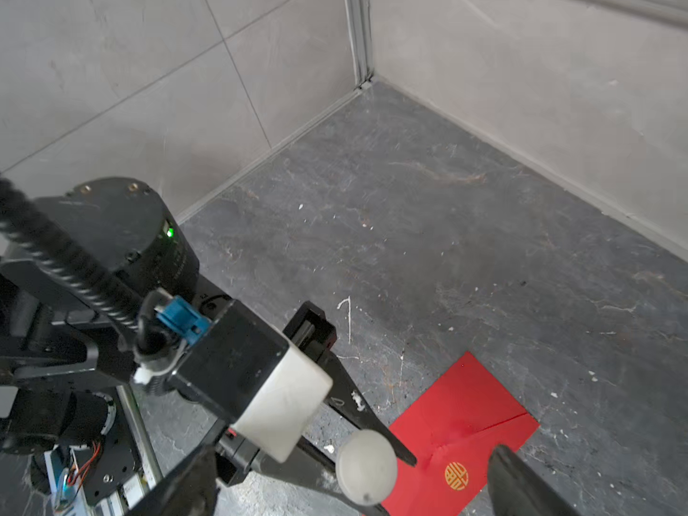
Does the glue stick measure wider than 2 inches across?
=> no
How far back from the lens is the envelope in inches? Number only.
=> 15.0
Report the depth value at the glue stick. Give it in inches. Number only.
=> 5.1
